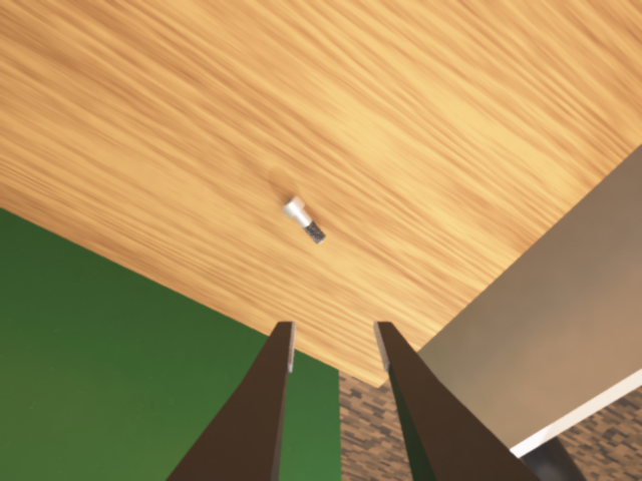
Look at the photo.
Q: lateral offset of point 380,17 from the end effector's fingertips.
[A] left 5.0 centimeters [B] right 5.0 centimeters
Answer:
B
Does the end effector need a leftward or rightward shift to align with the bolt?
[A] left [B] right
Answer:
A
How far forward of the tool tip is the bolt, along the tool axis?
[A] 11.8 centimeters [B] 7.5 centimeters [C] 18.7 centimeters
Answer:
C
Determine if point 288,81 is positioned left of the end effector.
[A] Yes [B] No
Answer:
A
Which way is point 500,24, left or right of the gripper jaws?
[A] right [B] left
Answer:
A
